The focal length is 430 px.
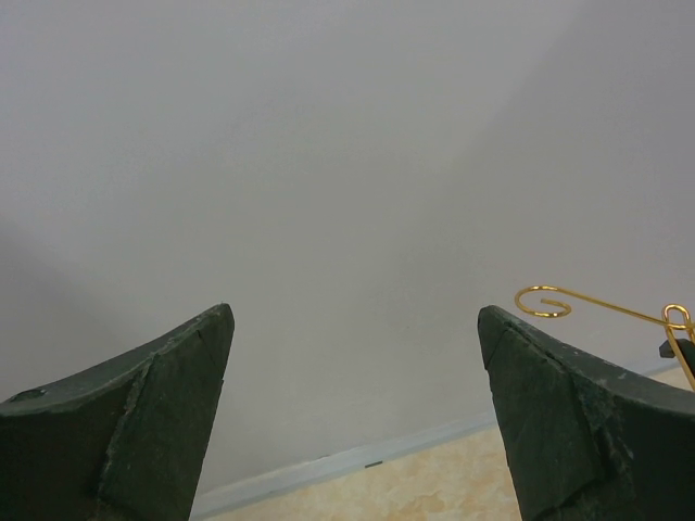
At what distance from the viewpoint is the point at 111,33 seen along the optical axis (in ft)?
1.211

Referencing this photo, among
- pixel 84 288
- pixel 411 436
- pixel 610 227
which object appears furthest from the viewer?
pixel 411 436

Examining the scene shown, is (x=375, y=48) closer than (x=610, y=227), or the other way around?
(x=375, y=48)

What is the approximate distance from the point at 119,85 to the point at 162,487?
0.399 metres

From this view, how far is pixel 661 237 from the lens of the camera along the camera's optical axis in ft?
1.936

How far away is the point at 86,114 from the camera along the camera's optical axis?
0.390 m

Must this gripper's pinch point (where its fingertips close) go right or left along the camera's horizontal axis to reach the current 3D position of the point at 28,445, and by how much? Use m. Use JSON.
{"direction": "left", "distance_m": 0.046}

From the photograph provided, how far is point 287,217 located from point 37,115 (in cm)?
24.7

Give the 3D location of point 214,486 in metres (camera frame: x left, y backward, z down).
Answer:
(0.197, -0.597, 0.321)

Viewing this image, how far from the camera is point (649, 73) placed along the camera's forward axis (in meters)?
0.492

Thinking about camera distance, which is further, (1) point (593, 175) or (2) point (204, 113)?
(1) point (593, 175)

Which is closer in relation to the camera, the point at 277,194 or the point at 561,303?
the point at 277,194

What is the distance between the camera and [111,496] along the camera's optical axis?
0.077 metres

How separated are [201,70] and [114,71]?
7.6 cm

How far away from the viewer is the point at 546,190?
52.4cm

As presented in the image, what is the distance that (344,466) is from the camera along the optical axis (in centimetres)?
60.6

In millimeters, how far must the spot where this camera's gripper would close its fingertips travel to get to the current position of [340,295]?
374

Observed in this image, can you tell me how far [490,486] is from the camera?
54.0 cm

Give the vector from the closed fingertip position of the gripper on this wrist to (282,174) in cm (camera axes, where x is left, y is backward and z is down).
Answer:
(7.6, -30.1, -11.1)

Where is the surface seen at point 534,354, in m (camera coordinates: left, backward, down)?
(-0.044, -0.102, 0.022)

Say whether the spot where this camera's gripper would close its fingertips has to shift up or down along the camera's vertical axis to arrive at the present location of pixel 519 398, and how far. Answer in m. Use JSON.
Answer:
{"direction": "down", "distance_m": 0.017}

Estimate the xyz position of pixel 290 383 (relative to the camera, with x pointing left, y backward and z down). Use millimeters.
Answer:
(83, -557, 161)

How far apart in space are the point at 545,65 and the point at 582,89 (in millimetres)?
58

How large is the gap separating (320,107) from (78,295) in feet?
1.076

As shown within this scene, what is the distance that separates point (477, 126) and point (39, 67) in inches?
16.84

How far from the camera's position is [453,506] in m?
0.525

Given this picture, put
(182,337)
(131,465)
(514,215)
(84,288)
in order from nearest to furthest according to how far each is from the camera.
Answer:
(131,465) < (182,337) < (84,288) < (514,215)
